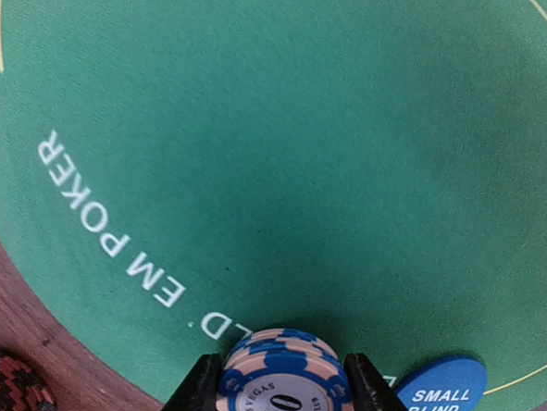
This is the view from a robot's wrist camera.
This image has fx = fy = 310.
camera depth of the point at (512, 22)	7.6 cm
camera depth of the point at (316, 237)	9.1 cm
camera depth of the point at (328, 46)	8.0 cm
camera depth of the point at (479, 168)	8.7 cm
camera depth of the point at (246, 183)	8.8 cm
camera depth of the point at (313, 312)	9.5 cm
